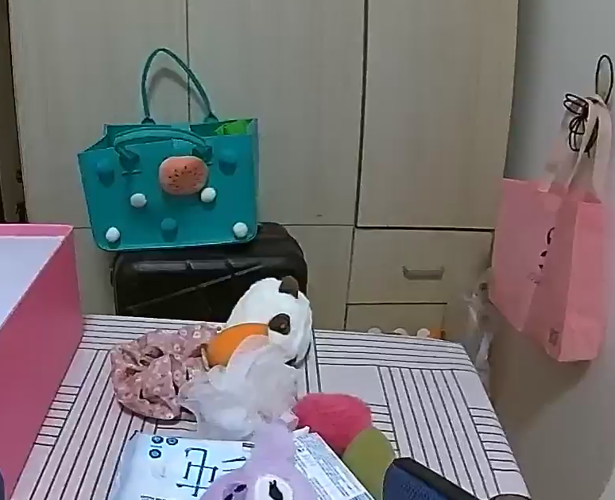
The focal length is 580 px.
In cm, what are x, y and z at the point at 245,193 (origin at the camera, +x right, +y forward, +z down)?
(-10.6, 104.1, -10.0)

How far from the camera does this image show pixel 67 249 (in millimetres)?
469

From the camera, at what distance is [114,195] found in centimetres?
99.7

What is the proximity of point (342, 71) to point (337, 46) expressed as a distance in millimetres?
54

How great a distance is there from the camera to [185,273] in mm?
1034

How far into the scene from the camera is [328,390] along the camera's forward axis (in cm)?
48.8

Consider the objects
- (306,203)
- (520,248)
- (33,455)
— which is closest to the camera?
(33,455)

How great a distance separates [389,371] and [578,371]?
0.616m

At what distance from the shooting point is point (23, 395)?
360 mm

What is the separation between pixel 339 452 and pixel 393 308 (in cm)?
104.5

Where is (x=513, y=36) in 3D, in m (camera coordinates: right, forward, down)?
(0.471, 1.206, -0.476)

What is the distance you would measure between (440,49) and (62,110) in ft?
2.585

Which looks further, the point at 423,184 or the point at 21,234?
the point at 423,184

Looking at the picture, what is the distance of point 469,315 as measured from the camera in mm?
1331

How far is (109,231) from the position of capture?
40.17 inches

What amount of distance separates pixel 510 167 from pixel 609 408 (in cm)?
62.8

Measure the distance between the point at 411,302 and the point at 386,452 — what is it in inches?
42.03

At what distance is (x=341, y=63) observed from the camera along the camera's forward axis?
46.18 inches

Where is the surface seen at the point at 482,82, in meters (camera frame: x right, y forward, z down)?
(0.393, 1.233, -0.371)

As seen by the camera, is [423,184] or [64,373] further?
[423,184]

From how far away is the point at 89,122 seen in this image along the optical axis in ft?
3.667

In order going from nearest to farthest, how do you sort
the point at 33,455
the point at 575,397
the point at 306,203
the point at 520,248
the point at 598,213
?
1. the point at 33,455
2. the point at 598,213
3. the point at 575,397
4. the point at 520,248
5. the point at 306,203

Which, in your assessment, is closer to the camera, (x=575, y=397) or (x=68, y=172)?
(x=575, y=397)
